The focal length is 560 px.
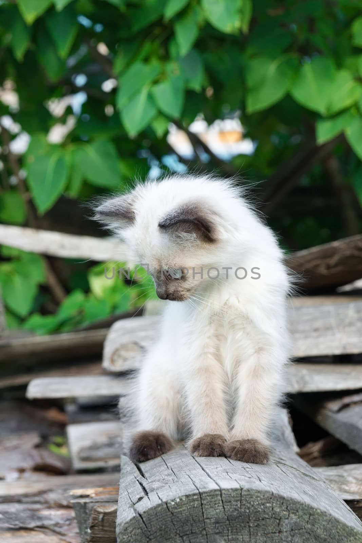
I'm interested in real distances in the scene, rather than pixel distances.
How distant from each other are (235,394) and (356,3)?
160 inches

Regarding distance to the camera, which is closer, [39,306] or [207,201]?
[207,201]

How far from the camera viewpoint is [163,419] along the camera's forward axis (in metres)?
2.62

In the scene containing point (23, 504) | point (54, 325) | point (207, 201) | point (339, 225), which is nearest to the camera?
point (207, 201)

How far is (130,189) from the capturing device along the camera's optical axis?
2.98 metres

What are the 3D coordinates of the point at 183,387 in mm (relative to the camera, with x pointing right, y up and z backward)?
(11, -531, -2584)

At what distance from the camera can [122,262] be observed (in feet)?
13.9

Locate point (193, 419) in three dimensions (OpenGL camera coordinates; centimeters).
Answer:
(5, -65, -246)

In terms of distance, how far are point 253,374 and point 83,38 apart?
4.42 meters

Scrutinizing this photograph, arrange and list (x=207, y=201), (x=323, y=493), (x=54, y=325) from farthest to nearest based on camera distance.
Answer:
(x=54, y=325) → (x=207, y=201) → (x=323, y=493)

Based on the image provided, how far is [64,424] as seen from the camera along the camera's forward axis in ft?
15.0

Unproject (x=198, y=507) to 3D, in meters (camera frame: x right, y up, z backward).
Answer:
(0.05, -0.69, -1.65)

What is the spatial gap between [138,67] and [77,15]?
0.69m

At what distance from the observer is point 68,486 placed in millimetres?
3029

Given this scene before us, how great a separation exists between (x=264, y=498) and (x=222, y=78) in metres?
4.38

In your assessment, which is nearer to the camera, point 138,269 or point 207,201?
point 207,201

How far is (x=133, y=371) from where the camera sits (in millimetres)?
3557

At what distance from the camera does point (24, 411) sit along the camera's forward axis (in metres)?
4.57

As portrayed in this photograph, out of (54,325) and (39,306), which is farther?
(39,306)

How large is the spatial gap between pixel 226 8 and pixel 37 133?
2.38 m

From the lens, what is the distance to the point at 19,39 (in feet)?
16.0

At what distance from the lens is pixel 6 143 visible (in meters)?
6.45

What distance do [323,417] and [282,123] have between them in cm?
413
